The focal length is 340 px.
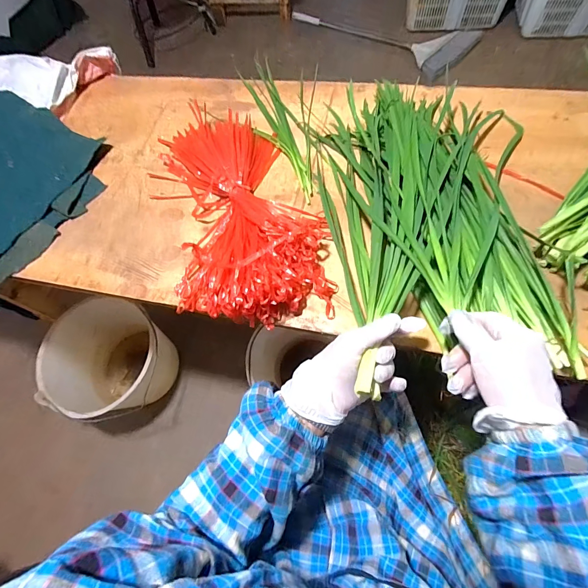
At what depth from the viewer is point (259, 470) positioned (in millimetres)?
303

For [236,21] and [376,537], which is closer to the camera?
[376,537]

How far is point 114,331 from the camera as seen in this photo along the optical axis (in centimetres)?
102.7

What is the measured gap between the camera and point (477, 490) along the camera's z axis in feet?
0.89

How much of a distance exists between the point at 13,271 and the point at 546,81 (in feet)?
6.18

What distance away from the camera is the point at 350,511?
16.49 inches

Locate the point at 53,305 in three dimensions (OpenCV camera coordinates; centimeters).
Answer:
(-68.9, 3.2, 96.7)

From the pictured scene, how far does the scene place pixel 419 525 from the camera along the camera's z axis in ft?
1.52

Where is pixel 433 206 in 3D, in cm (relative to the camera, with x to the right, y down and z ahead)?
(17.1, -10.7, 41.2)

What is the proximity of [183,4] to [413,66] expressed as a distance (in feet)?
3.63

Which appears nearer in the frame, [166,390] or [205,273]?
[205,273]

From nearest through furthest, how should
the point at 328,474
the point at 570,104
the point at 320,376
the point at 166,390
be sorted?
1. the point at 320,376
2. the point at 328,474
3. the point at 570,104
4. the point at 166,390

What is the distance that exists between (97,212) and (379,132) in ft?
1.54

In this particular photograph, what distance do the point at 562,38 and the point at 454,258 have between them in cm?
165.9

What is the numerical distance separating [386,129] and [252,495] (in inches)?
19.87

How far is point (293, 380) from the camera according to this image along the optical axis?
33.7 centimetres

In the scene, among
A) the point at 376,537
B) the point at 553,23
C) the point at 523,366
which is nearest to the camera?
the point at 523,366

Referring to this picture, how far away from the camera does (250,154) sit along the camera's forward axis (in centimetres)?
53.2

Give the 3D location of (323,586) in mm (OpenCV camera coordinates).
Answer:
(31, 300, 346)

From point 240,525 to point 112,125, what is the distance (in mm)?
689

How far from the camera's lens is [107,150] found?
0.61 meters

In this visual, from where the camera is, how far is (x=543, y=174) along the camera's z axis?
18.57 inches

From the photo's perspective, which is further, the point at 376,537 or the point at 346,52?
the point at 346,52
